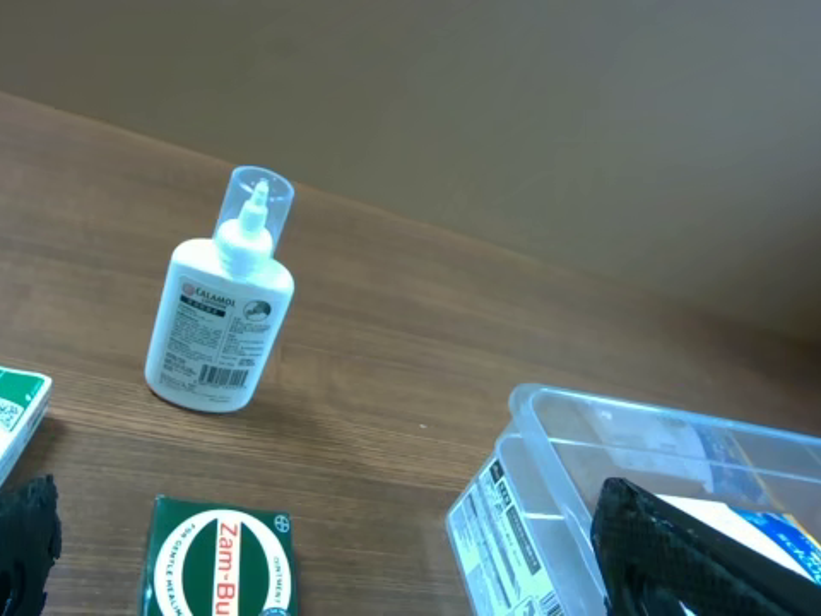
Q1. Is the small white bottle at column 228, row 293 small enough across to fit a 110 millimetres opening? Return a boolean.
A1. True

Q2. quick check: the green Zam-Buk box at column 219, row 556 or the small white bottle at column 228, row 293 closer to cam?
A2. The green Zam-Buk box.

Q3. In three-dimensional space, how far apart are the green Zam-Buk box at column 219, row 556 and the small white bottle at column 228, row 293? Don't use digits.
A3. One hundred fifteen millimetres.

